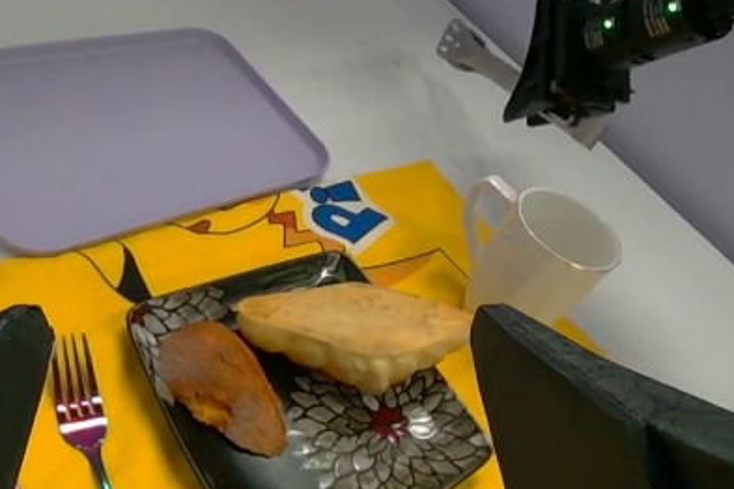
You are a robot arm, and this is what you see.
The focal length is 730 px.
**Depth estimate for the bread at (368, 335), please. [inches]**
18.4 in

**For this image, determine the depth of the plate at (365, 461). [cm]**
46.1 cm

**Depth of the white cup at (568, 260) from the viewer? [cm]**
49.8 cm

